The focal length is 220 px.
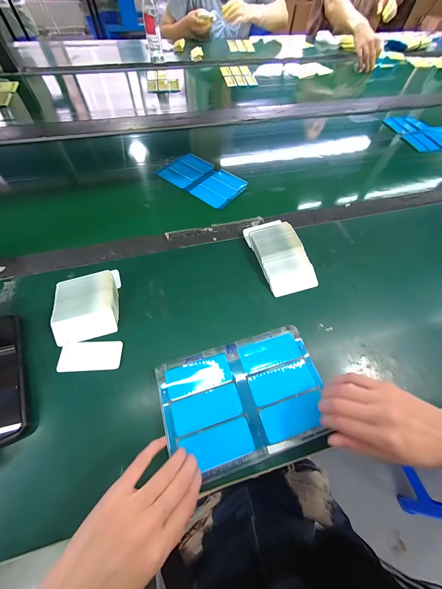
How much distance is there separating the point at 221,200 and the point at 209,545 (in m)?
0.62

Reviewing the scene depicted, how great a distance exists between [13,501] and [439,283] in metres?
0.73

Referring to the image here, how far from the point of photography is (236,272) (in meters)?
0.39

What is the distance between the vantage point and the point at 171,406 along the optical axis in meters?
0.26

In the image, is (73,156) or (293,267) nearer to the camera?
(293,267)

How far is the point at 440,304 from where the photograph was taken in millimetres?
386

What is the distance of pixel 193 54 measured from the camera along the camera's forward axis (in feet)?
3.16

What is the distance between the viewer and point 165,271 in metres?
0.38

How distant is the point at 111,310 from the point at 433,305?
54.7 cm

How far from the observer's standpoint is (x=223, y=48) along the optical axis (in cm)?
123.1

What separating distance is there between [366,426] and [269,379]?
11.0cm

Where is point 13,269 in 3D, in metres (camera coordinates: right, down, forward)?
(-0.361, -0.043, 0.377)

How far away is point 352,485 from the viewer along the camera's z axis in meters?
0.91

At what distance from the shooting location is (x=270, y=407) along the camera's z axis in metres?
0.27

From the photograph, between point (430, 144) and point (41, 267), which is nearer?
point (41, 267)

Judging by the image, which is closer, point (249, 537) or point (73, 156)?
point (249, 537)

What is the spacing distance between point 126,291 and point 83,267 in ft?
0.31

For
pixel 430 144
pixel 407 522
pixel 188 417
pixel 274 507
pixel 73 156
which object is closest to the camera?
pixel 188 417

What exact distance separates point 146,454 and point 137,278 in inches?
9.71

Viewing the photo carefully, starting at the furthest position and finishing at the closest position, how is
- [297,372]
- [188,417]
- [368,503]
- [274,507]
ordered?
[368,503], [274,507], [297,372], [188,417]

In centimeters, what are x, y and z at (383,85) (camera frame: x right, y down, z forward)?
(86.8, -111.5, 115.4)

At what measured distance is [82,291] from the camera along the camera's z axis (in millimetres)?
331

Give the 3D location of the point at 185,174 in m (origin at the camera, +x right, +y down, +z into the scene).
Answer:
(-0.086, -0.289, 0.522)
